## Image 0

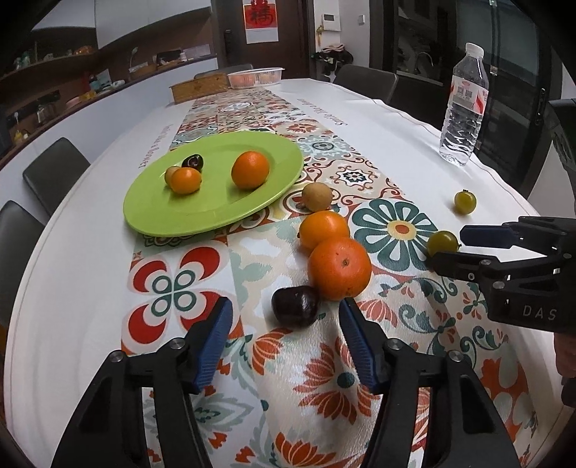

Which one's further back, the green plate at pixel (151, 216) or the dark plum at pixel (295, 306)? The green plate.
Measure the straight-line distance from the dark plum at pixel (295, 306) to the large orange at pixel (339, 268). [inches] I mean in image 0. Roughly 1.3 inches.
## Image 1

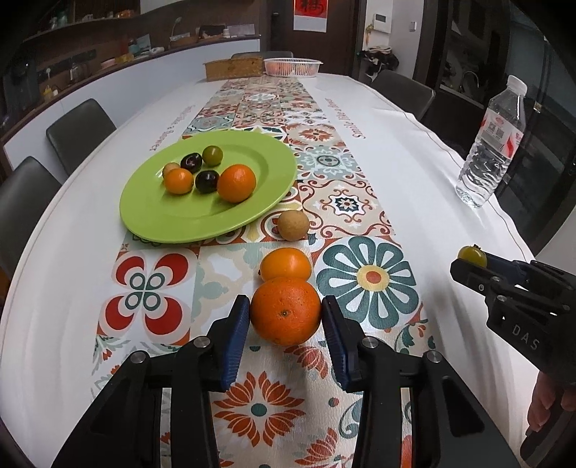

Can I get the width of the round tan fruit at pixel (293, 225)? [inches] Roughly 1.1 inches.
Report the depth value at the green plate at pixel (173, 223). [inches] Roughly 7.6 inches.
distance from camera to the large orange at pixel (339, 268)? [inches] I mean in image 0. Roughly 4.8 inches.
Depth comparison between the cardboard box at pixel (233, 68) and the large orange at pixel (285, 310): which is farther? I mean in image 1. The cardboard box.
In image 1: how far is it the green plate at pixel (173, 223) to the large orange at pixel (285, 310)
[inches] Roughly 5.8 inches.
